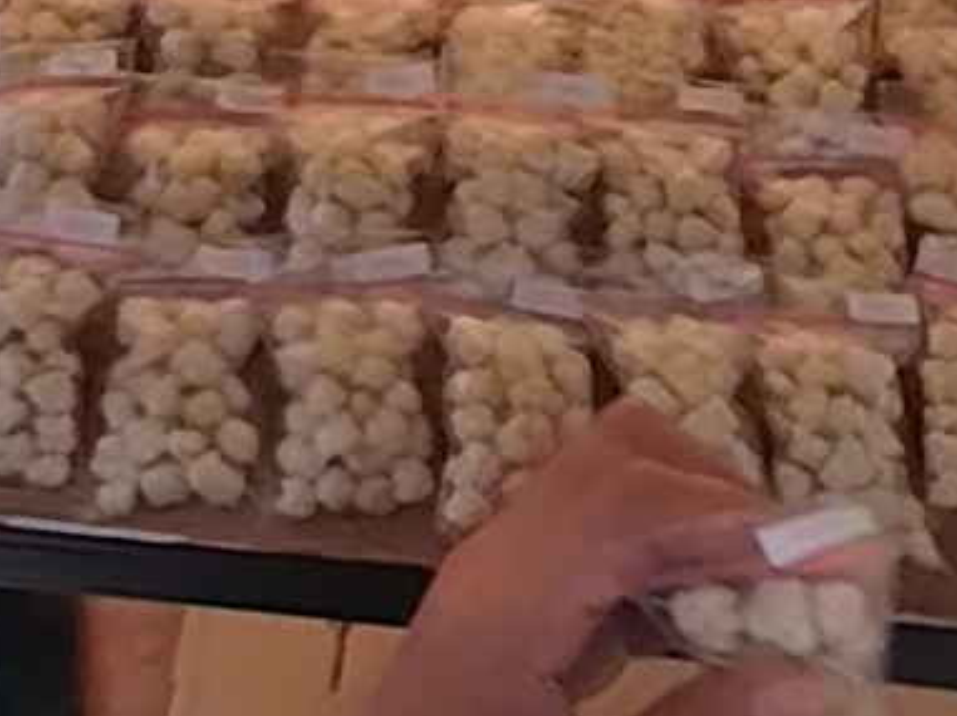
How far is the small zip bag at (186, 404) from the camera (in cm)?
35.2
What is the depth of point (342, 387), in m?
0.348
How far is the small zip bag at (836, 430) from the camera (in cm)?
35.4
